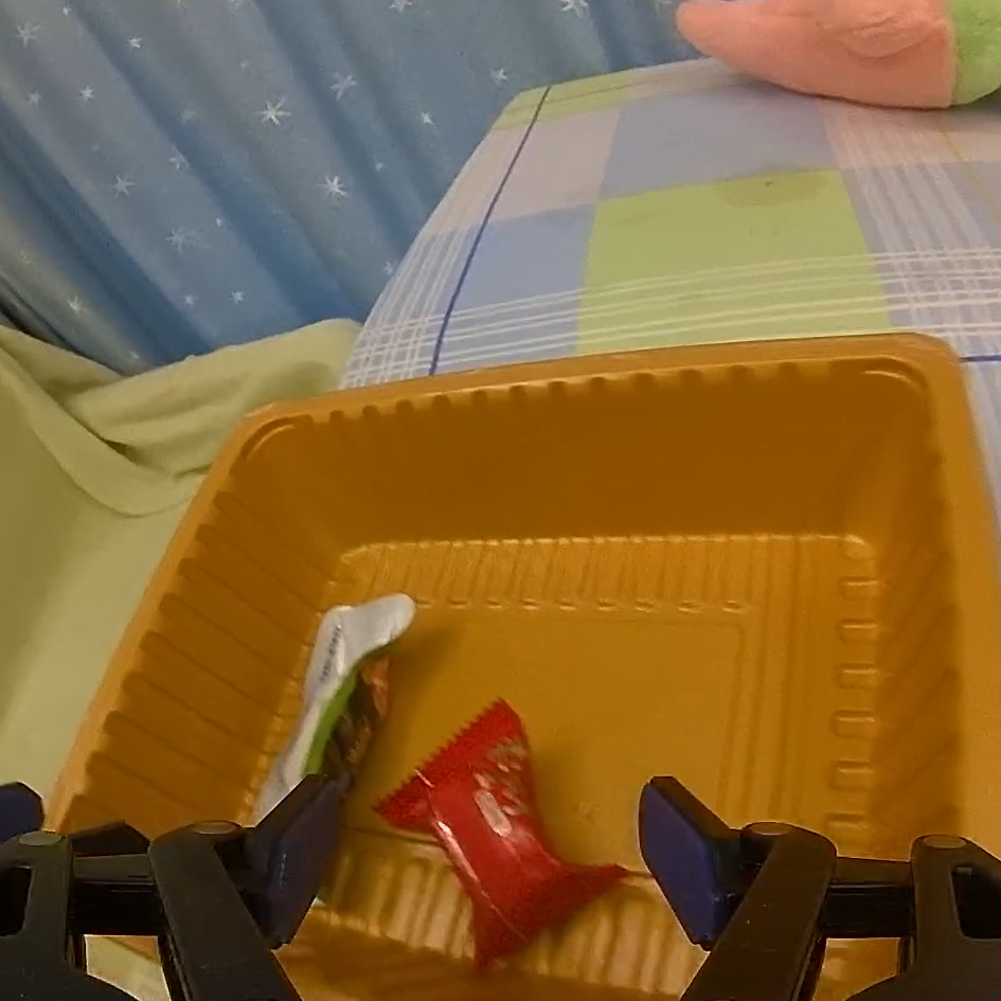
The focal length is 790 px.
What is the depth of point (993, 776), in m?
0.135
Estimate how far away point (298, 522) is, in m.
0.323
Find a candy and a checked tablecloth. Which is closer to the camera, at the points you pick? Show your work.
Candy: pixel (503, 835), depth ≈ 20.6 cm
Checked tablecloth: pixel (757, 242), depth ≈ 36.0 cm
Compare the depths: 20.6 < 36.0
Closer to the camera: candy
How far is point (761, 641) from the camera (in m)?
0.244
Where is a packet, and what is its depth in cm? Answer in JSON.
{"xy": [344, 681], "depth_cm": 26.4}
